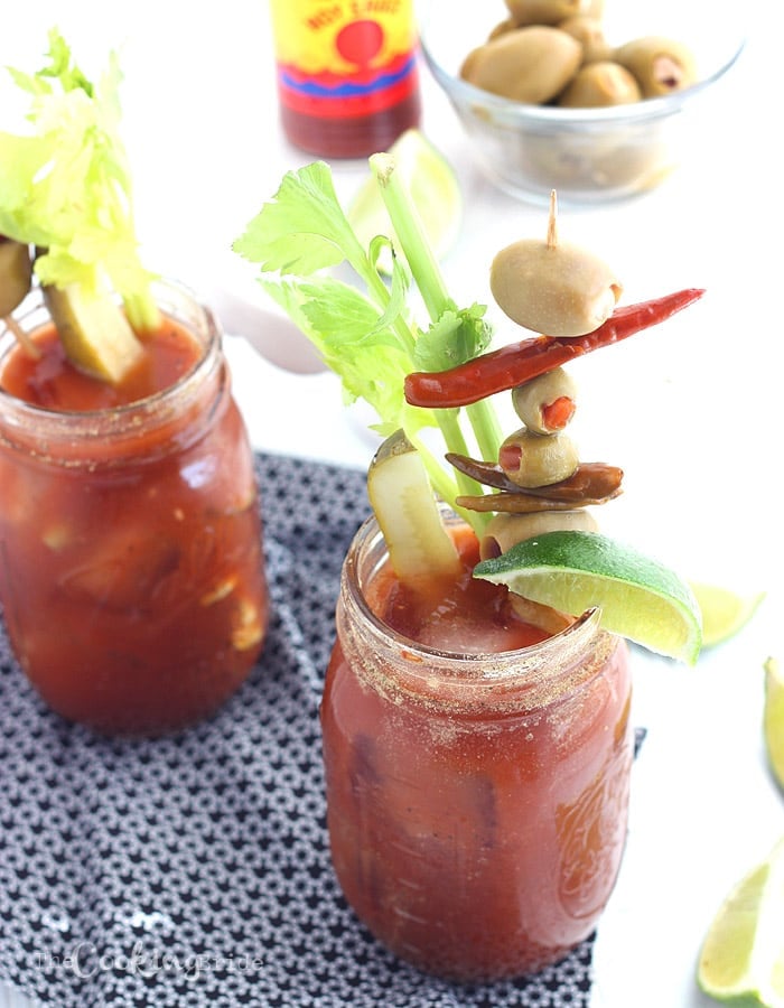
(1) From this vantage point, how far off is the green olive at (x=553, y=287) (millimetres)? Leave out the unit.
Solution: 492
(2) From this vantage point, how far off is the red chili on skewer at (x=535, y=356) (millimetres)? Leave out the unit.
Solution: 511
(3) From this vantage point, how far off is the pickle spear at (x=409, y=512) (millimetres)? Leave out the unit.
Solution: 560
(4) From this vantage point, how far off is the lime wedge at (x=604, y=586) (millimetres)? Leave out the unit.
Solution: 531
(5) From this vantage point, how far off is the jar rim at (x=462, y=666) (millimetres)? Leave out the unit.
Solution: 543
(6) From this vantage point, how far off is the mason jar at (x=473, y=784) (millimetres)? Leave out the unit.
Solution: 569
